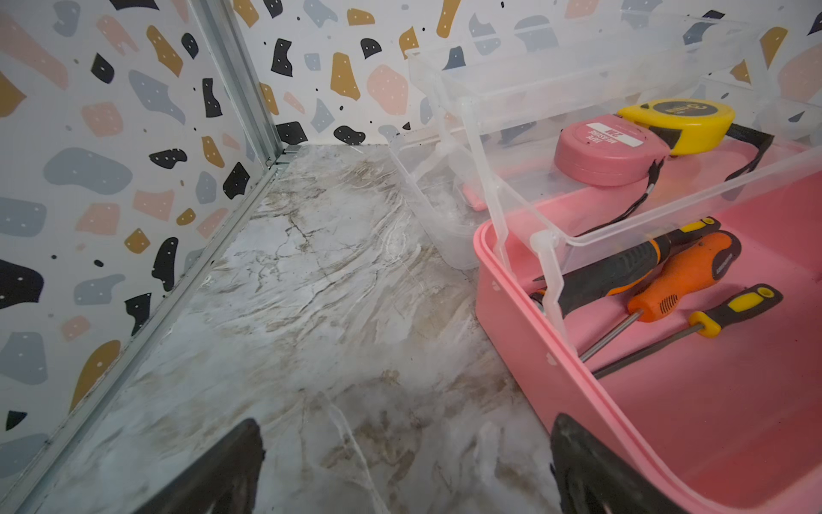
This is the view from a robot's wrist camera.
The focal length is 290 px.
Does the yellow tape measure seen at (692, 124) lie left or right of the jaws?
Right
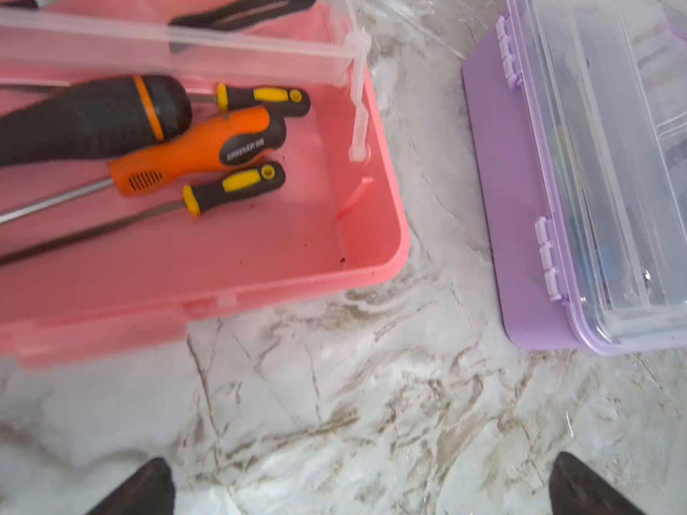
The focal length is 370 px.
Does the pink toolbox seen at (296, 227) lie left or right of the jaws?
Left
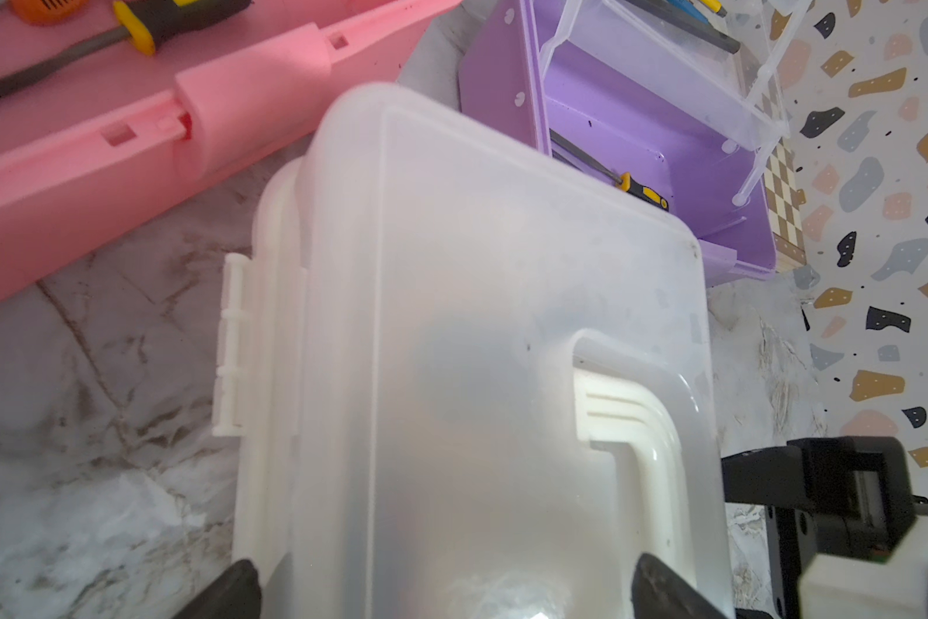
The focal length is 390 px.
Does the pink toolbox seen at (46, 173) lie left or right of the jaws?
Left
